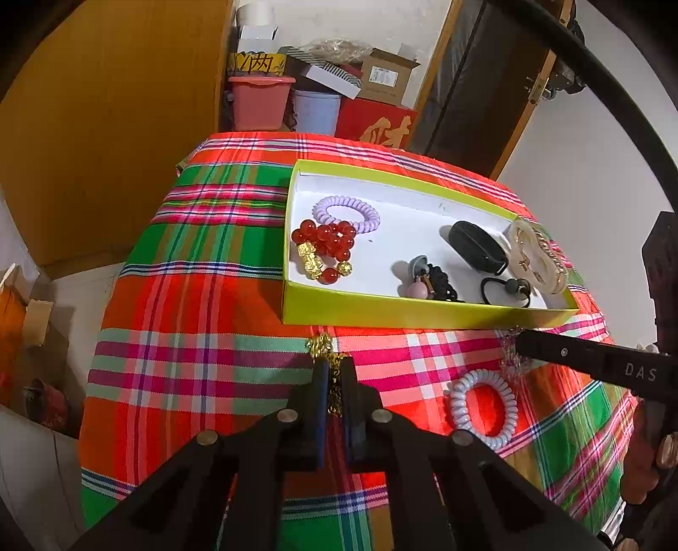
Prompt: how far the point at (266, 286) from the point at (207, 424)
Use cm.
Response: 8.7

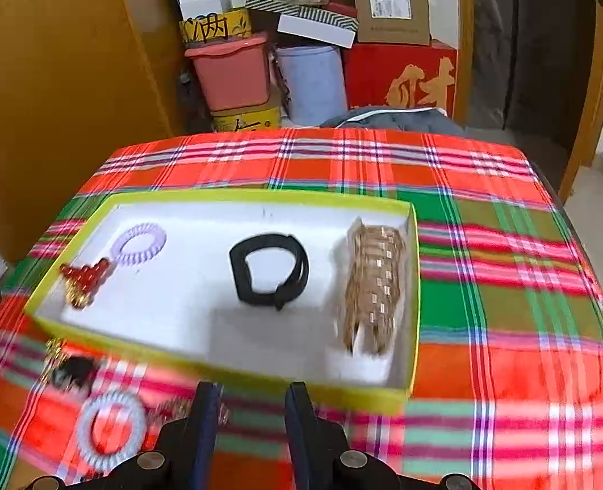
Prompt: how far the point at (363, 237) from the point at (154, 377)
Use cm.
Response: 15.8

